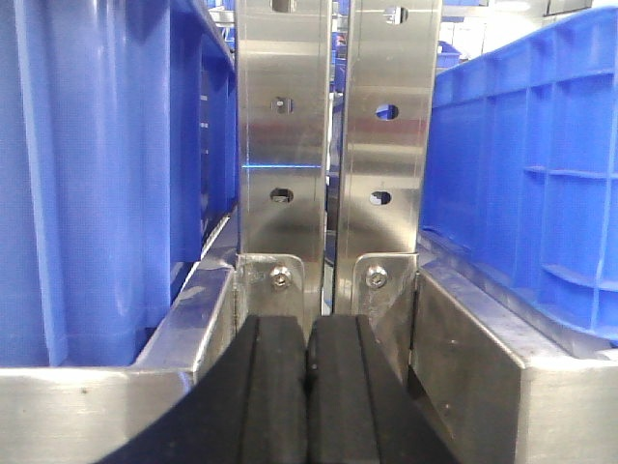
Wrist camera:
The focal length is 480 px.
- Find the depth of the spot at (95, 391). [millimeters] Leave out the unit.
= 188
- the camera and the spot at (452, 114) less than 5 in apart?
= Nope.
